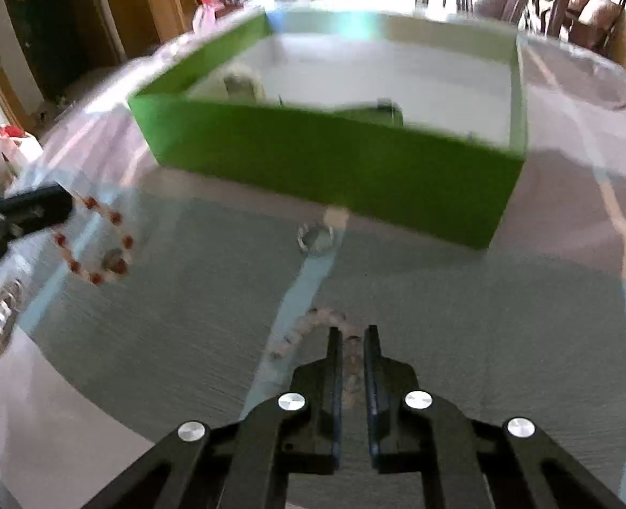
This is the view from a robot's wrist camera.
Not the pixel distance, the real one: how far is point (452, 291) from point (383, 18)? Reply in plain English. The direct distance between point (452, 291) and point (383, 18) works out to 27.0 cm.
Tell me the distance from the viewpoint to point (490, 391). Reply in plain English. The distance from the camera to point (490, 391) is 13.3 cm.
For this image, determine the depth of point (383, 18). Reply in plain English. From the viewpoint of this photo, point (383, 18) is 26.0 cm away.
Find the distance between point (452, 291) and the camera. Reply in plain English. The camera is separated from point (452, 291) by 16.6 cm.
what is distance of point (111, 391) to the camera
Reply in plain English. The depth of point (111, 391) is 15.9 cm.
